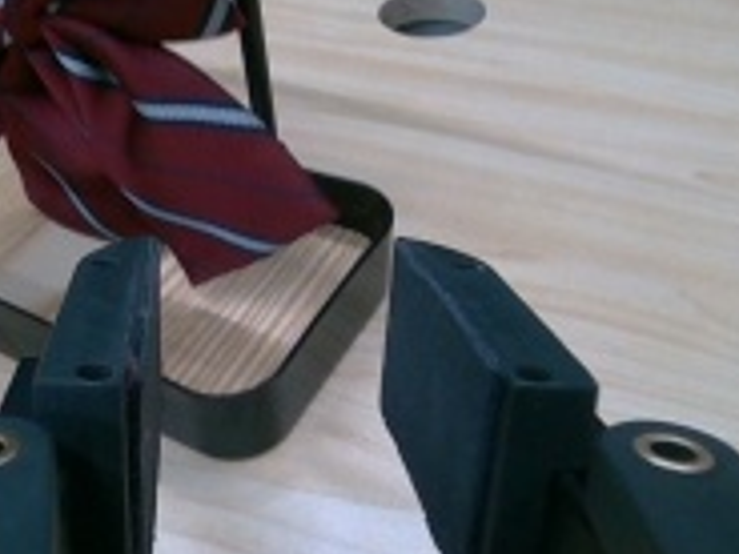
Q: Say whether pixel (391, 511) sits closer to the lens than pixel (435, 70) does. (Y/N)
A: Y.
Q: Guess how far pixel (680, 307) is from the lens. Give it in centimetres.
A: About 29 centimeters.
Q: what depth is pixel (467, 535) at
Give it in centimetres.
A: About 8 centimeters.
